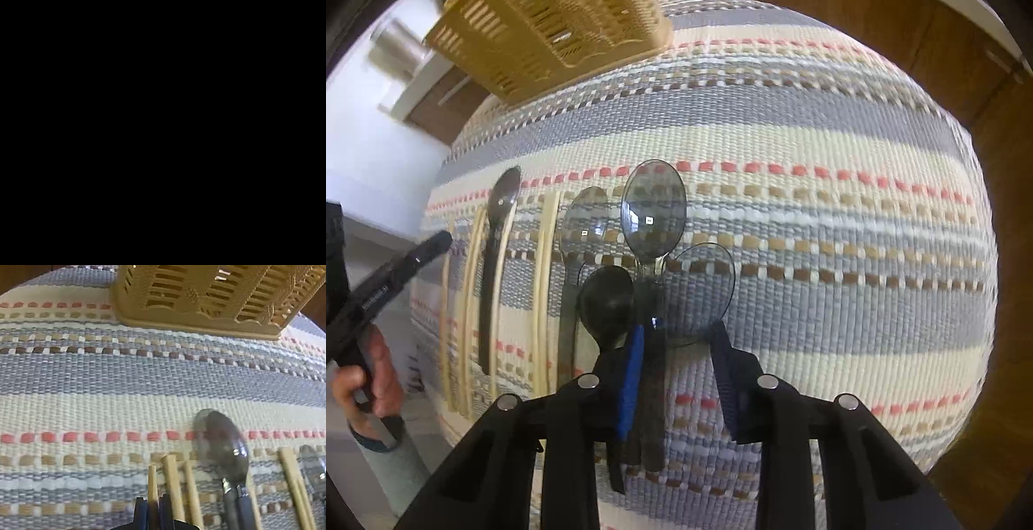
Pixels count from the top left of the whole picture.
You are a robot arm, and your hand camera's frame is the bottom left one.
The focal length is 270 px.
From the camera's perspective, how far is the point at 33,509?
0.120 metres

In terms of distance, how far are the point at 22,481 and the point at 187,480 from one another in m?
0.097

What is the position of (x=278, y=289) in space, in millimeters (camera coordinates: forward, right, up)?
(209, 102, 100)

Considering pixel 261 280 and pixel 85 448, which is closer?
pixel 85 448

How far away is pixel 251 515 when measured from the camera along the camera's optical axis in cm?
14.9

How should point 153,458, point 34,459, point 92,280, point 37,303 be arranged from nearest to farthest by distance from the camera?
1. point 34,459
2. point 153,458
3. point 37,303
4. point 92,280

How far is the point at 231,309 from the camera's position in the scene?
22.2 cm

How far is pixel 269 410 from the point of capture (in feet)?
0.704

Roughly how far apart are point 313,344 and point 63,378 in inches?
12.34

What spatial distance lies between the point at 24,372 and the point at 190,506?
13.9cm

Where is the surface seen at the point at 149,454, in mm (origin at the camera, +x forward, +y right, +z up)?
(159, -8, -34)

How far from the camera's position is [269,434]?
200 mm

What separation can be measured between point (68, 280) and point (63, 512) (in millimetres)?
210

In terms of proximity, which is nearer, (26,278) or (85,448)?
(85,448)

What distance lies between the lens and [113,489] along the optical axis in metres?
0.140

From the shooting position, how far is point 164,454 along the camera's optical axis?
16.1 centimetres

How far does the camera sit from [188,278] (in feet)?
0.617

